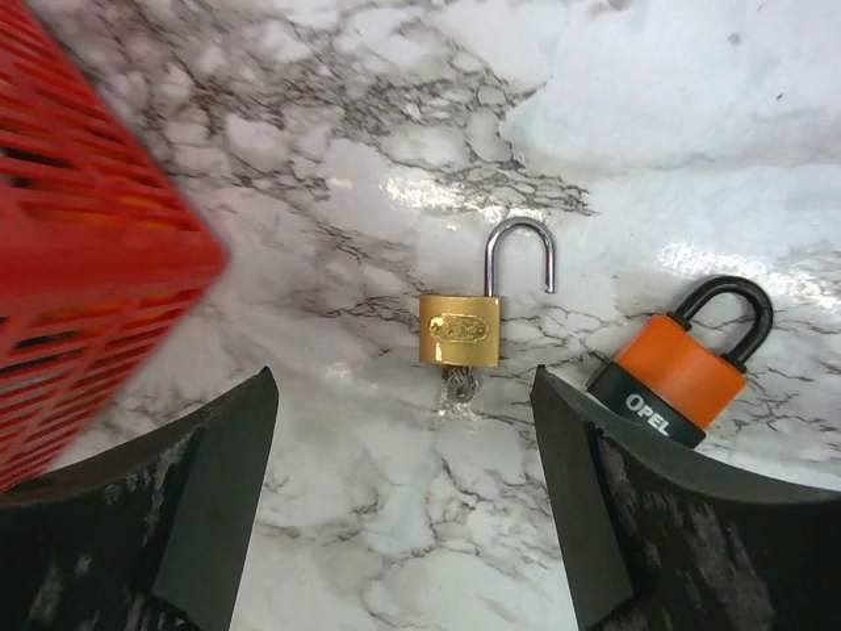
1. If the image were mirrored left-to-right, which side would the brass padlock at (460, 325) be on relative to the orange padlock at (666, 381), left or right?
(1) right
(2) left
1
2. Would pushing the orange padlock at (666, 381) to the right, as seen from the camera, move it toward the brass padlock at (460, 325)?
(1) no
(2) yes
1
